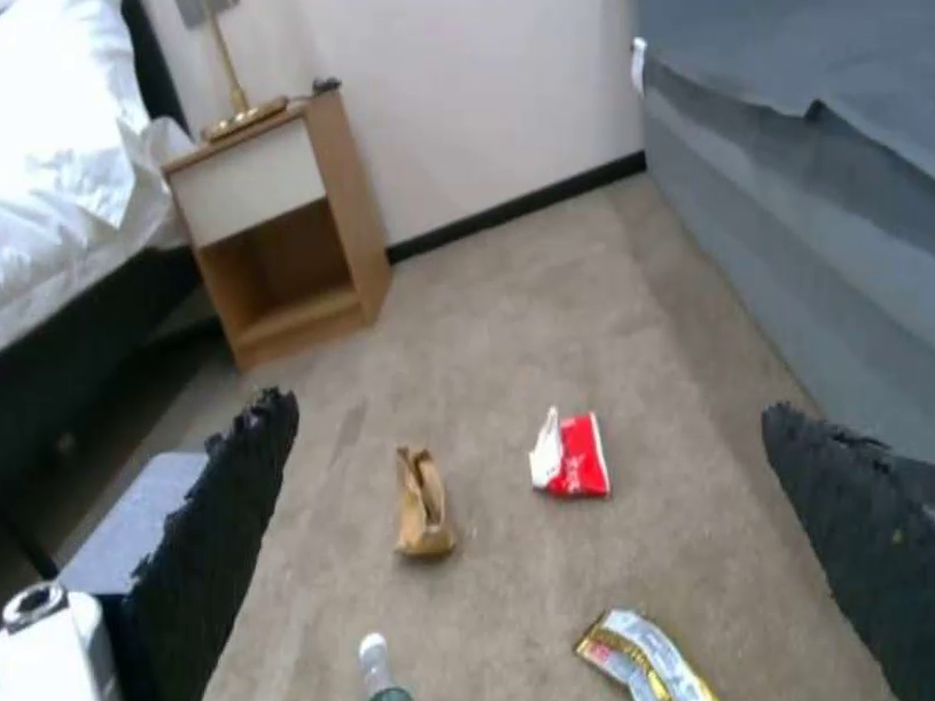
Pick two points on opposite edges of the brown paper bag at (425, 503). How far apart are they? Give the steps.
Real size ≈ 15.1 cm
Edges: (425, 557), (426, 450)
Size in the image = √((426 - 425)² + (557 - 450)²) = 107 px
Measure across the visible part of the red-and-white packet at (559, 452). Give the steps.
Real size ≈ 10.9 cm
Edges: (530, 453), (602, 451)
Size in the image = √((602 - 530)² + (453 - 451)²) = 72 px
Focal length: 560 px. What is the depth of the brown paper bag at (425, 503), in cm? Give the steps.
Distance = focal length · real size / size in the image = 560 · 15.1 / 107 = 79.0 cm
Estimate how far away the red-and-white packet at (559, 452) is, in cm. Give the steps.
Distance = focal length · real size / size in the image = 560 · 10.9 / 72 = 84.8 cm
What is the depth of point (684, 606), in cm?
59.6
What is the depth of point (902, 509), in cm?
8.4
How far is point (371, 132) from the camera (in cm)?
170.7
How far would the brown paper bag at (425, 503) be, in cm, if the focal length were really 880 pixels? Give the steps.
Distance = focal length · real size / size in the image = 880 · 15.1 / 107 = 124.2 cm
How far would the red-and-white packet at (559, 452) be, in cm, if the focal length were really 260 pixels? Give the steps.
Distance = focal length · real size / size in the image = 260 · 10.9 / 72 = 39.4 cm
